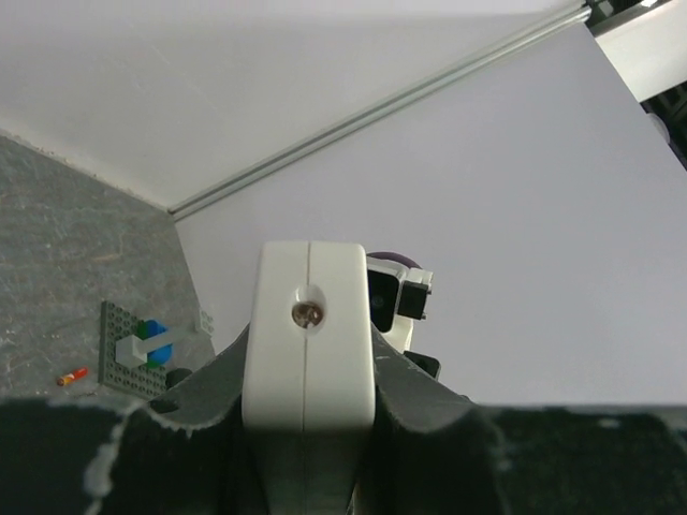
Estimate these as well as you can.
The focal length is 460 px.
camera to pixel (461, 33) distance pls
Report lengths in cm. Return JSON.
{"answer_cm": 87.2}

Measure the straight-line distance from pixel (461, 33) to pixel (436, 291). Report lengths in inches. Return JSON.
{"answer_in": 19.1}

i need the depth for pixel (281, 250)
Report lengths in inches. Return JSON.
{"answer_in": 3.2}

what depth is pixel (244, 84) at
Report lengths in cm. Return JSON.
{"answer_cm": 75.8}

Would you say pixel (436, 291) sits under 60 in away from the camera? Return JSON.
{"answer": true}

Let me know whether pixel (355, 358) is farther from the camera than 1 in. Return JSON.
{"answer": true}

